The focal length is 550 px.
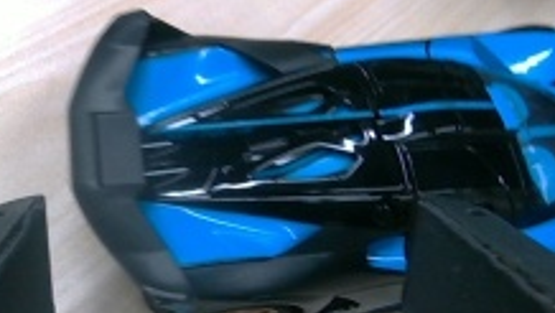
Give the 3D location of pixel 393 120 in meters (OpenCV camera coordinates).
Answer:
(0.023, -0.007, 0.120)

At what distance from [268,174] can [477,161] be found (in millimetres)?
44

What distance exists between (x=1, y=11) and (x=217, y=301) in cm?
12.1

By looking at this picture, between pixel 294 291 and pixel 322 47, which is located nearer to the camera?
pixel 294 291

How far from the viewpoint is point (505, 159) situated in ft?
0.406

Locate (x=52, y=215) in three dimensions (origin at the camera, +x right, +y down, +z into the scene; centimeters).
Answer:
(-5.5, 1.4, 12.8)

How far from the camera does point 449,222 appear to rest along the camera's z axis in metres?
0.087

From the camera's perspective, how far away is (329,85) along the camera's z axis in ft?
0.402

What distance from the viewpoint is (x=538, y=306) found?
7.0 cm

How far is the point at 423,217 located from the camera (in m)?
0.091

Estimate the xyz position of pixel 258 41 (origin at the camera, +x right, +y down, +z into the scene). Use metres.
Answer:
(-0.005, -0.026, 0.128)

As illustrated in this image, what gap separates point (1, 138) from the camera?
5.35 inches

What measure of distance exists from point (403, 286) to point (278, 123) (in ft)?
0.129

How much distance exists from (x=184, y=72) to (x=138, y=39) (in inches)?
0.48

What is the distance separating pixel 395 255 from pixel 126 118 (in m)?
0.057

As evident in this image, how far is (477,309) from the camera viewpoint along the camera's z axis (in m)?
0.080

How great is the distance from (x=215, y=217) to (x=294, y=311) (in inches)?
1.00

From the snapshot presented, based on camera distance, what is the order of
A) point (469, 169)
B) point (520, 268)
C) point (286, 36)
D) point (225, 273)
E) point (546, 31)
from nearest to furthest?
1. point (520, 268)
2. point (225, 273)
3. point (469, 169)
4. point (546, 31)
5. point (286, 36)

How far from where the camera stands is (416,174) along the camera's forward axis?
117 millimetres

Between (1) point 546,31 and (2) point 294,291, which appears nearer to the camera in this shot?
(2) point 294,291

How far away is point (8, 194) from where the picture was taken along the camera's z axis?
12.8 centimetres

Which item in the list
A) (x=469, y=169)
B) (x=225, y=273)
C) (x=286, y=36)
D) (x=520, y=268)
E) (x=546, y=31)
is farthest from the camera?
(x=286, y=36)

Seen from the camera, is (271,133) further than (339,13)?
No
